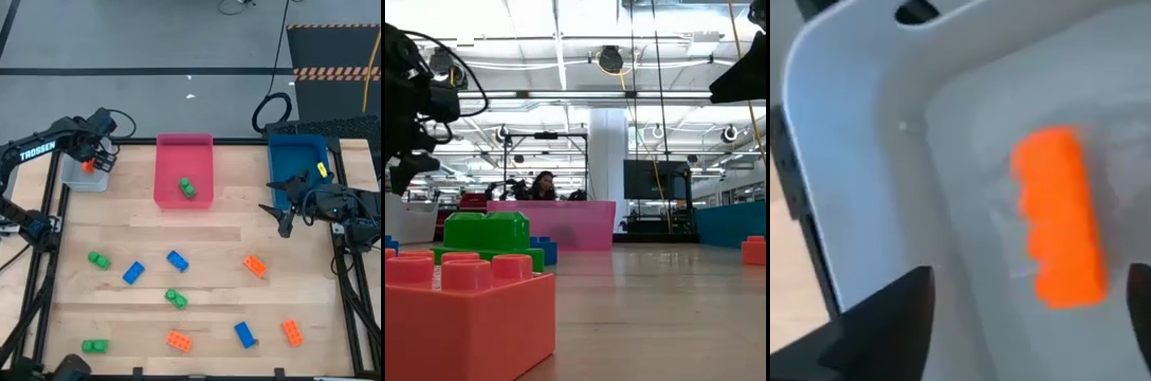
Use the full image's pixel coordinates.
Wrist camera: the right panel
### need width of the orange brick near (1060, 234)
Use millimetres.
To fit around the orange brick near (1060, 234), the fingers should spread 26 mm.

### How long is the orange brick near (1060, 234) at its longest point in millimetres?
The longest side of the orange brick near (1060, 234) is approximately 70 mm.

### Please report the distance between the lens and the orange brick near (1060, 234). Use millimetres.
The orange brick near (1060, 234) has a depth from the camera of 160 mm.

